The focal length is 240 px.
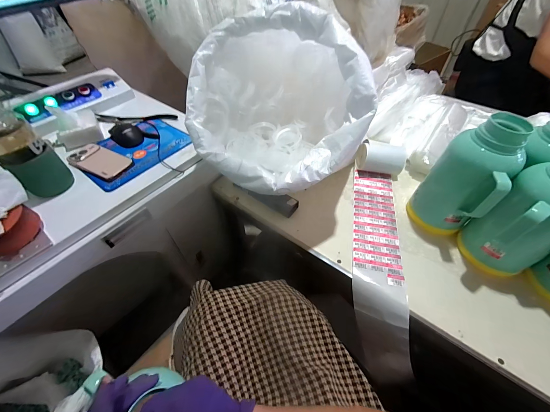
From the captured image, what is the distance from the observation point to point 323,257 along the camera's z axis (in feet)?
1.85

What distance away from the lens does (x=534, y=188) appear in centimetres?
43.7

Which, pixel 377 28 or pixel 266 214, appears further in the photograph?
pixel 377 28

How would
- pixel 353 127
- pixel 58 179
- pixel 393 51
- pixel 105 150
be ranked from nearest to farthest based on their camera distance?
1. pixel 353 127
2. pixel 58 179
3. pixel 105 150
4. pixel 393 51

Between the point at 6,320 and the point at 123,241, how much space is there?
0.22 meters

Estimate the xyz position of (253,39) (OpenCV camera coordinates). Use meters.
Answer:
(-0.048, -0.374, 0.543)

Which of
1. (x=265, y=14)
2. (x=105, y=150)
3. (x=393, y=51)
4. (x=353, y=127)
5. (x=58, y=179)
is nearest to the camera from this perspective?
(x=353, y=127)

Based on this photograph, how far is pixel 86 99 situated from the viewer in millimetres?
755

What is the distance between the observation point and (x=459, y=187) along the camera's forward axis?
0.51 metres

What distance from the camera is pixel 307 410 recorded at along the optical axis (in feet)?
0.98

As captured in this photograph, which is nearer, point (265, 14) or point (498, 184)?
point (498, 184)

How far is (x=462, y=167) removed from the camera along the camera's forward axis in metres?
0.50

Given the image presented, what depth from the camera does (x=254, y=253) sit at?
111.9 cm

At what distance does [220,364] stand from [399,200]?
58.1cm

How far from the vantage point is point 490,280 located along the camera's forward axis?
20.60 inches

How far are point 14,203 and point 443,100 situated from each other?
3.926ft

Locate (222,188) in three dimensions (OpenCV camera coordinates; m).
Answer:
(-0.154, -0.052, 0.707)

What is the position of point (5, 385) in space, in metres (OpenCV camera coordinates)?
(-0.782, 0.520, 0.702)

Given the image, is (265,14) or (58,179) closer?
(265,14)

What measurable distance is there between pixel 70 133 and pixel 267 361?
2.443 feet

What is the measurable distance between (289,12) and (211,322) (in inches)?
24.10

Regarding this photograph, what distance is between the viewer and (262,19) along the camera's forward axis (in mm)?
481

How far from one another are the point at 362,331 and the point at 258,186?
428mm
